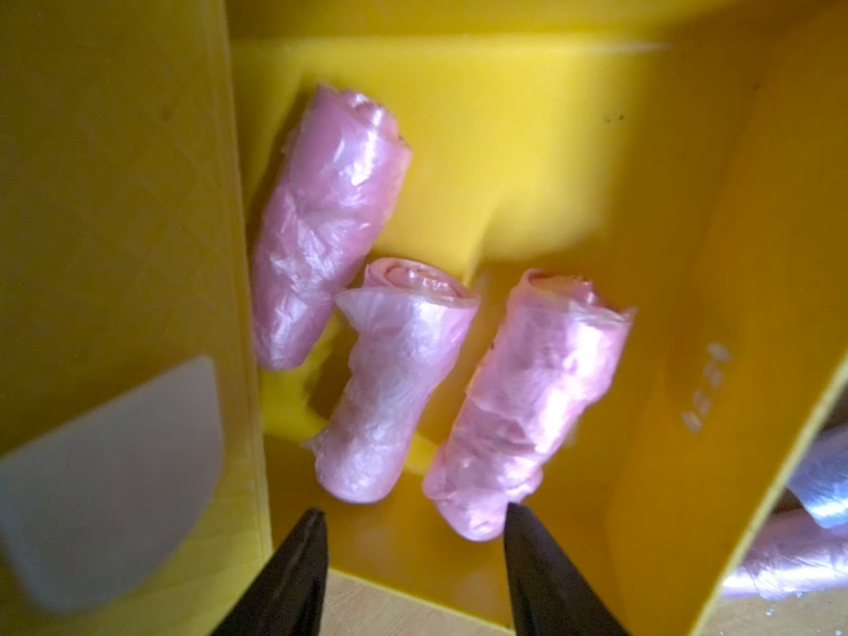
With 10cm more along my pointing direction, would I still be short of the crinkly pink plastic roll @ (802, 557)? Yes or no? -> No.
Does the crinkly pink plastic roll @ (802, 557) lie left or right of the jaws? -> Right.
